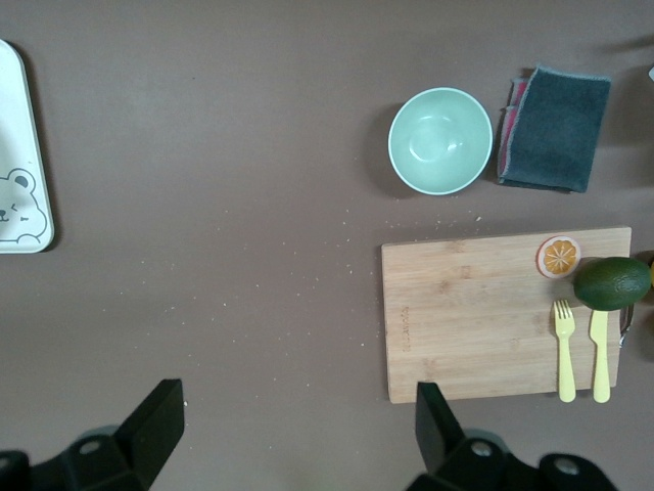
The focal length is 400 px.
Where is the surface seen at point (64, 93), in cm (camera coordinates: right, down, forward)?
(-33.4, -19.4, 49.4)

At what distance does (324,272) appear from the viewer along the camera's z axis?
54.5 centimetres

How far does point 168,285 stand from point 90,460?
0.481m

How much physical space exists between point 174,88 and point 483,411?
0.626 metres

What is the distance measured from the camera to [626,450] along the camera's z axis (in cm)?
60.6

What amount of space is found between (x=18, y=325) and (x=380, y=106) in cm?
59.4

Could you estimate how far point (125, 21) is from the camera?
18.68 inches

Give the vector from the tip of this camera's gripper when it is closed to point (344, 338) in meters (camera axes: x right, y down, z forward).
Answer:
(0.033, 0.070, 0.403)

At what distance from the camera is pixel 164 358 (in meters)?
0.578

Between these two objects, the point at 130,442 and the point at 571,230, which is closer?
the point at 130,442

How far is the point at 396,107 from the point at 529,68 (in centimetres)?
16.9

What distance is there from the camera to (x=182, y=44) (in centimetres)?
48.0

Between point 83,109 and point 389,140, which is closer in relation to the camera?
point 389,140

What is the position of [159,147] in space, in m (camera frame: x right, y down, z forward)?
(-0.219, -0.128, 0.508)

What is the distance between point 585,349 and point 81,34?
0.780m

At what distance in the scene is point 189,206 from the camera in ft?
1.723

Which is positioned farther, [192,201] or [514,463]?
[192,201]

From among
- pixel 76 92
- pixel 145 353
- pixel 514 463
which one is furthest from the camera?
pixel 145 353

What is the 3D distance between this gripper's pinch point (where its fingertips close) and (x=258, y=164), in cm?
39.5

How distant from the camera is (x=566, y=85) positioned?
1.557ft

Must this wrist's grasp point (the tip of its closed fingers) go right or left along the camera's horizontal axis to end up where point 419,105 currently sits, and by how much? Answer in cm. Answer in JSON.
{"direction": "right", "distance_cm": 11.5}

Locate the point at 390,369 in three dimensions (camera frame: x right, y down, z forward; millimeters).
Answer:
(87, 174, 561)

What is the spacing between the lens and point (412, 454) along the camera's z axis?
2.009 feet

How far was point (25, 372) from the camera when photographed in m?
0.584

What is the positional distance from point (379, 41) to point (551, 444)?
2.084 ft

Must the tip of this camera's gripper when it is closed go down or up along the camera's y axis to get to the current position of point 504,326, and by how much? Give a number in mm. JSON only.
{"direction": "down", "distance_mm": 50}

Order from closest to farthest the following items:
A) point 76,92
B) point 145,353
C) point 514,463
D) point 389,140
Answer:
point 514,463 < point 389,140 < point 76,92 < point 145,353
